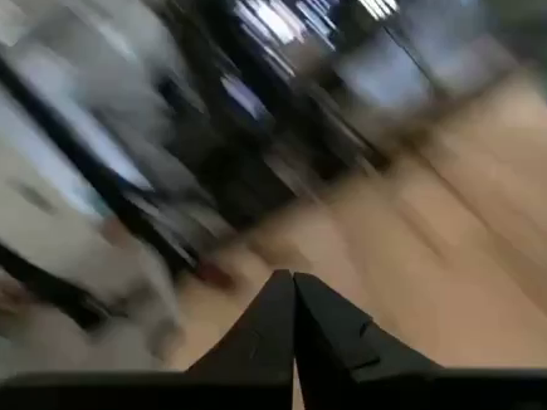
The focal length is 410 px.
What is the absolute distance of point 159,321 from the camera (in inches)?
27.76

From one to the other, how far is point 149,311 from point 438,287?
21.35 inches

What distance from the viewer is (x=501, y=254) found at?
40.4 centimetres

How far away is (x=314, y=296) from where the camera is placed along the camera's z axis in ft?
0.29

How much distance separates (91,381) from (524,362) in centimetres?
35.9

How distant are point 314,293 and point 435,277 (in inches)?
14.90

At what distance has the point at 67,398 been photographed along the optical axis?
3.4cm

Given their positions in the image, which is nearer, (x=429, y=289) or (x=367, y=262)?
(x=429, y=289)

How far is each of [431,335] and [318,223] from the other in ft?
1.01

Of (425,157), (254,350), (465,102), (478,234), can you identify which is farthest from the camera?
(465,102)

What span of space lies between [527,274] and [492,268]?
0.103 ft

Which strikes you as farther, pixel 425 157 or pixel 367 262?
pixel 425 157

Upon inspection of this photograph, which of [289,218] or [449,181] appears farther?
[289,218]

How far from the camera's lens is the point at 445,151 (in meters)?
0.62

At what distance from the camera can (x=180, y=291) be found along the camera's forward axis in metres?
0.76

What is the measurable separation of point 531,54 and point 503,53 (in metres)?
0.04

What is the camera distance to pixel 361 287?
482 millimetres

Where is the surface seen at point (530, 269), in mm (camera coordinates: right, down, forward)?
(231, 59, 373)

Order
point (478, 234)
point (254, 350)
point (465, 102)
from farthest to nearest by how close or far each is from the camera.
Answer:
point (465, 102) > point (478, 234) > point (254, 350)

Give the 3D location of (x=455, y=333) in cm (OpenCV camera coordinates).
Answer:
(16.0, 11.4, 36.2)

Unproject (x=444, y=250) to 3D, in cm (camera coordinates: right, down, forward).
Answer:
(18.7, 5.1, 45.3)

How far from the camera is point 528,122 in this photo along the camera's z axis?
21.88 inches

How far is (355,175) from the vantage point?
2.382 ft
